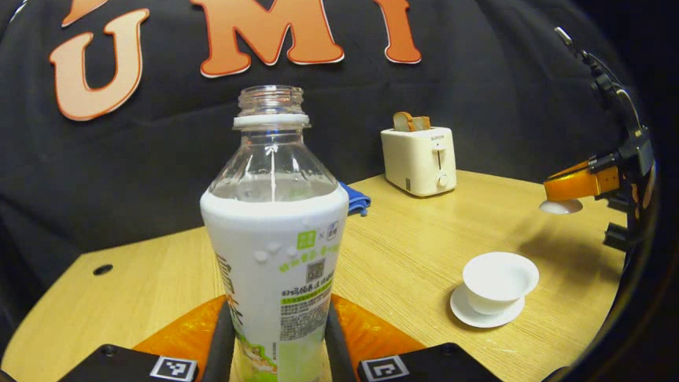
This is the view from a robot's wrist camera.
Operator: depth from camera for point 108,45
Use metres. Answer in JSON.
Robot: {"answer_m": 0.292}
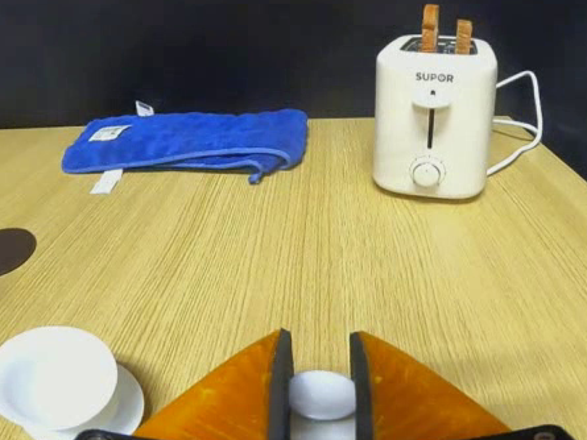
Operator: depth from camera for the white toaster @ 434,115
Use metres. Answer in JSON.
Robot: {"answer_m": 0.377}
